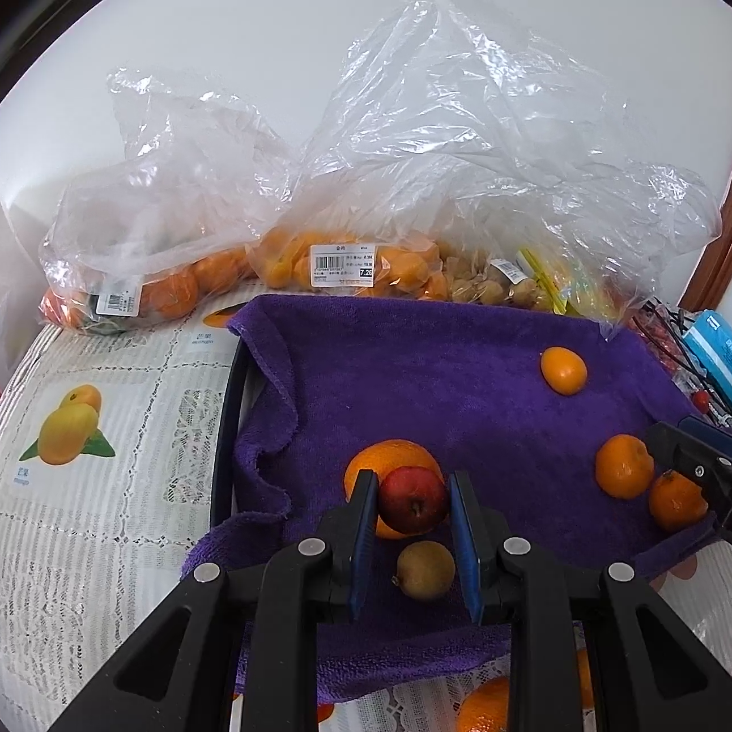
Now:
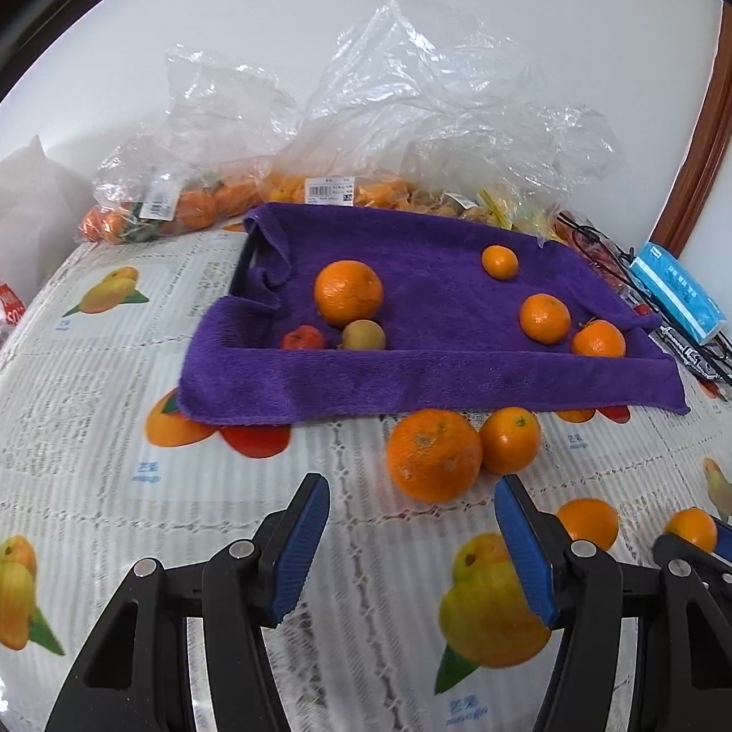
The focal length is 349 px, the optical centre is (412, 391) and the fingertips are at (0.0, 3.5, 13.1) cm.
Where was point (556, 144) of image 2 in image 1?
[660, 229]
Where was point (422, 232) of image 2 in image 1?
[467, 328]
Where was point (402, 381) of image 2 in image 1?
[480, 654]
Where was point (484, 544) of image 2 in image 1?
out of view
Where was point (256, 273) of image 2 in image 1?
[249, 455]
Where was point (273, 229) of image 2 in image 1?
[267, 344]
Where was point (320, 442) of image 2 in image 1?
[373, 706]
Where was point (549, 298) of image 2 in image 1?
[632, 443]
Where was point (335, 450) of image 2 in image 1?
[392, 712]
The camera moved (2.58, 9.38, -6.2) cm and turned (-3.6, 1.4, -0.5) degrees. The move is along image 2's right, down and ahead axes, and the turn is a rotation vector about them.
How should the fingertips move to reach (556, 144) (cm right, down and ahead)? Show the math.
Same point in image 1: (660, 229)
Lens distortion: too large to triangulate
Depth by eye ≈ 20.2 cm
Right of the camera ≈ 11.2 cm
Down from the camera ≈ -19.1 cm
From the fingertips = (right, down, depth) - fingertips = (11.2, -19.1, 20.2) - (0.0, 3.5, 13.1) = (11.2, -22.6, 7.1) cm
Would closing now pinch that exact spot? no
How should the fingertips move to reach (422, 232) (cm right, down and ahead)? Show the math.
Same point in image 1: (467, 328)
Lens distortion: too large to triangulate
Depth by eye ≈ 31.4 cm
Right of the camera ≈ 1.0 cm
Down from the camera ≈ -15.5 cm
From the fingertips = (right, down, depth) - fingertips = (1.0, -15.5, 31.4) - (0.0, 3.5, 13.1) = (1.0, -19.0, 18.3) cm
Would closing now pinch that exact spot? no
